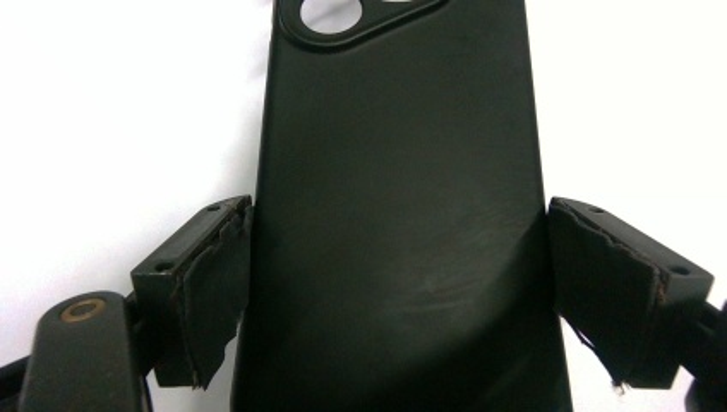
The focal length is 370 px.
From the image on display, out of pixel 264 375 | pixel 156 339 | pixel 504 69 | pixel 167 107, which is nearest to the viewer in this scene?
pixel 156 339

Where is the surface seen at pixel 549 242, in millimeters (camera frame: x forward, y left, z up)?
(94, -47, -9)

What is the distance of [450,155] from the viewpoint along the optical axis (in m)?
0.10

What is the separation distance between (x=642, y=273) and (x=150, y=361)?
90mm

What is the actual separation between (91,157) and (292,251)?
0.288 ft

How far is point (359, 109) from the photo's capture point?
0.11m

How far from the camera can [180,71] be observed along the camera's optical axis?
0.14 m

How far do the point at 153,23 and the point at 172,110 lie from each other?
43 millimetres

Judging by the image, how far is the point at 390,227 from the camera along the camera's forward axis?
0.317 feet

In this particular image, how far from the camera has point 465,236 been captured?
9.5 cm

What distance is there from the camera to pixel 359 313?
0.09m

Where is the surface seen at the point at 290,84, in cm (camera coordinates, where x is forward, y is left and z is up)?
(11.3, 2.2, 3.7)

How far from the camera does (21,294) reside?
11.3 centimetres

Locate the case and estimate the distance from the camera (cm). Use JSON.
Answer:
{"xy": [395, 187], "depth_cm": 9.9}

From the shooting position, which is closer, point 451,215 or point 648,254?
point 648,254

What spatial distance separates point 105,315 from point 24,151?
10.9 cm

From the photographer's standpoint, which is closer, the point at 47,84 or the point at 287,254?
the point at 287,254

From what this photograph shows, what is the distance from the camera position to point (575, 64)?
154 millimetres
